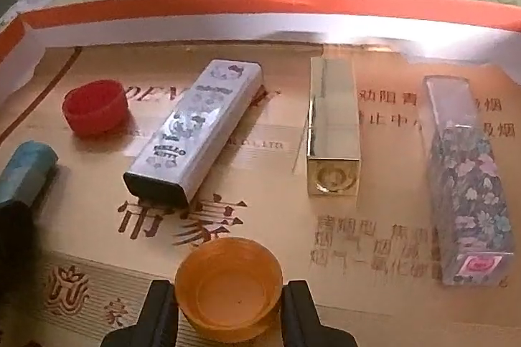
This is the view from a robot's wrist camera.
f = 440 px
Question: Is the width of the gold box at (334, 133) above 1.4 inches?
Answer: Nope.

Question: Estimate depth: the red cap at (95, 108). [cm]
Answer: 19.4 centimeters.

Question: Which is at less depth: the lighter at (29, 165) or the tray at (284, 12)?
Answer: The lighter.

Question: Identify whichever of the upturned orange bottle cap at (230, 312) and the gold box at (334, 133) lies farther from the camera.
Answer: The gold box.

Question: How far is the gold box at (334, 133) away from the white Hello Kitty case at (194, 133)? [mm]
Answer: 52 millimeters.

